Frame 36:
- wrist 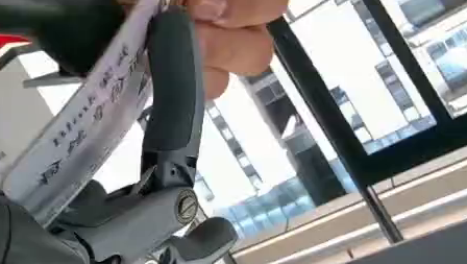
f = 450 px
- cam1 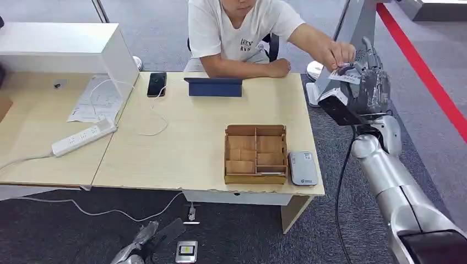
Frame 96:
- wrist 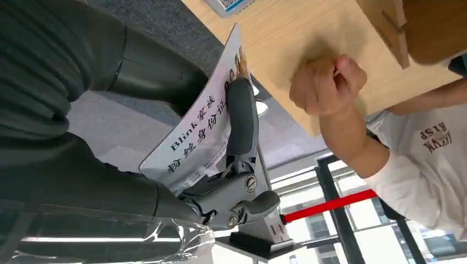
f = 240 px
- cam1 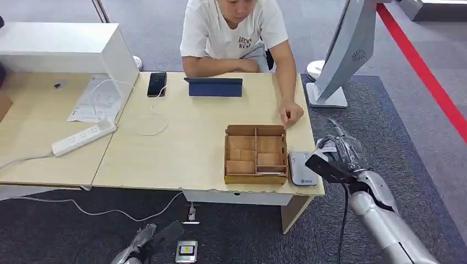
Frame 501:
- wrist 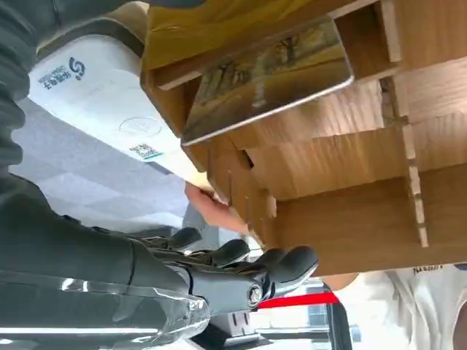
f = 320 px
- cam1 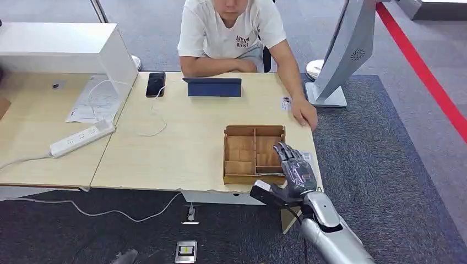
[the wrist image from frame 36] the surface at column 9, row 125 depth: 3.0 m
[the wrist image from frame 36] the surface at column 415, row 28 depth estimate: 3.5 m
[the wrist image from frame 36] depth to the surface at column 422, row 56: 3.5 m
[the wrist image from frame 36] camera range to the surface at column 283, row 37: 3.6 m
